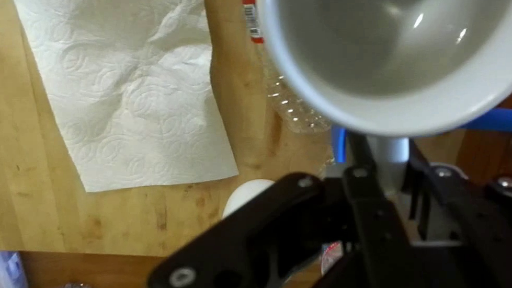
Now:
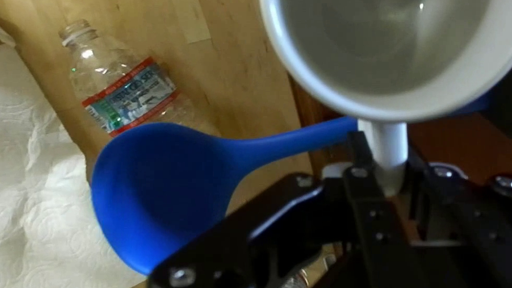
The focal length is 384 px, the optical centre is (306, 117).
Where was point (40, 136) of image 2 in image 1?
[182, 14]
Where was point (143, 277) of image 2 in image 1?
[212, 177]
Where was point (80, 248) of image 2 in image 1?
[169, 132]
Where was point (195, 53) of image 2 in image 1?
out of view
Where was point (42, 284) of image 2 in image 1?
[116, 151]
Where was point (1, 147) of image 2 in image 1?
[139, 10]
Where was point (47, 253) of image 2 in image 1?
[134, 126]
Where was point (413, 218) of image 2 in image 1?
on the gripper
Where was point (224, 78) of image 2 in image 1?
hidden
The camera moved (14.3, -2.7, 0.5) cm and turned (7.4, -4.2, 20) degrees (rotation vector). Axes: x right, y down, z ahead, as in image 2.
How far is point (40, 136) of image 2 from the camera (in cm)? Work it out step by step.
In image 1: (182, 14)
Lens distortion: small
Without the rotation = (182, 14) rotated by (-7.4, 4.2, -20) degrees = (196, 108)
Disparity in x = 196 - 40 = 156 px
Pixels from centre = 196 - 306 = -110 px
Depth = (focal length * move right - pixels from centre * move ahead) / disparity = (384 * 14.3 - (-110) * 0.5) / 156 = (5491.2 - (-55)) / 156 = 5546.2 / 156 = 35.6 cm
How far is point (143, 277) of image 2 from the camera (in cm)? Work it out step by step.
In image 1: (212, 177)
Lens distortion: small
Without the rotation = (212, 177) rotated by (-7.4, 4.2, -20) degrees = (273, 252)
Disparity in x = 273 - 143 = 130 px
Pixels from centre = 273 - 306 = -33 px
Depth = (focal length * move right - pixels from centre * move ahead) / disparity = (384 * 14.3 - (-33) * 0.5) / 130 = (5491.2 - (-16.5)) / 130 = 5507.7 / 130 = 42.4 cm
